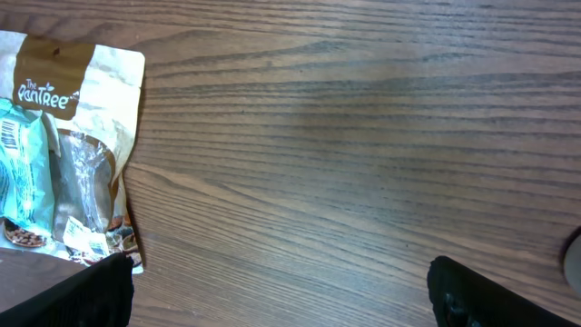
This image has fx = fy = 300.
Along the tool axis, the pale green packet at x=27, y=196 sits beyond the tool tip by 6.1 inches.
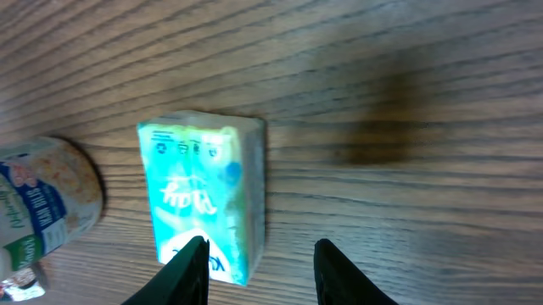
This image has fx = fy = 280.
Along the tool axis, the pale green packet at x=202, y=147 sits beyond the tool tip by 1.1 inches.
